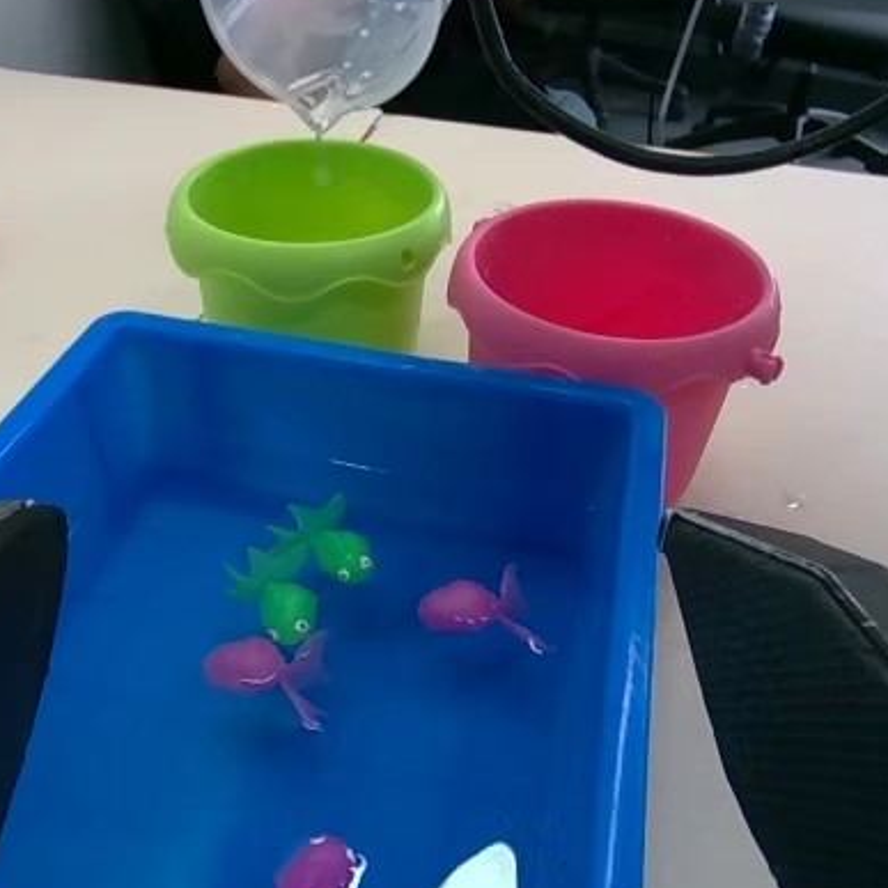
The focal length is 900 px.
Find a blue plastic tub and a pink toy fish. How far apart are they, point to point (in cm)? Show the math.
Blue plastic tub: at (476, 765), depth ~ 25.4 cm
Pink toy fish: at (246, 664), depth ~ 27.2 cm
Offset across the image ~ 7.1 cm
Depth offset = 27.2 - 25.4 = 1.8 cm
Straight-line distance = sqrt(offset across the image**2 + depth offset**2) = sqrt(7.1**2 + 1.8**2) = 7.3 cm
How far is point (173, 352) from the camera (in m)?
0.323
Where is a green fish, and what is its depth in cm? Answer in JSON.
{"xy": [343, 554], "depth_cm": 30.5}
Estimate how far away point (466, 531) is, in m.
0.317
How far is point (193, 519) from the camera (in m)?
0.341
